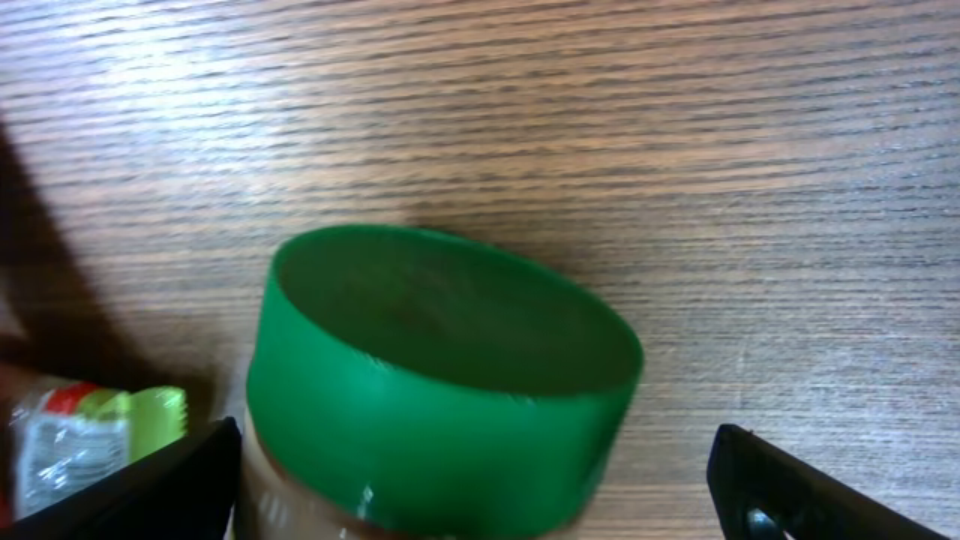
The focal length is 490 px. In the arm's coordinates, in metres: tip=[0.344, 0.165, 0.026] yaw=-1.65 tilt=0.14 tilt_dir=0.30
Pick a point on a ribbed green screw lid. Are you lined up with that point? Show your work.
Ribbed green screw lid: pixel (441, 465)
Where the gripper would land: (482, 360)
Error right in the picture ≈ -0.002 m
Error up in the picture ≈ 0.017 m, ignoring height (the point only appears below the landing spot because of the viewpoint)
Picture right, in the arm's axes = (cos(yaw), sin(yaw)) = (cos(-1.65), sin(-1.65)) = (-0.079, -0.997)
Picture up, in the arm's axes = (-sin(yaw), cos(yaw)) = (0.997, -0.079)
Move = error right × picture right + error up × picture up = -0.002 × (-0.079, -0.997) + 0.017 × (0.997, -0.079) = (0.017, 0.001) m
New position = tip + move = (0.344, 0.165) + (0.017, 0.001) = (0.361, 0.166) m
Length of the move = √(0.017² + 0.001²) = 0.017 m
Lined up (within 0.02 m)? 0.017 < 0.02, so yes
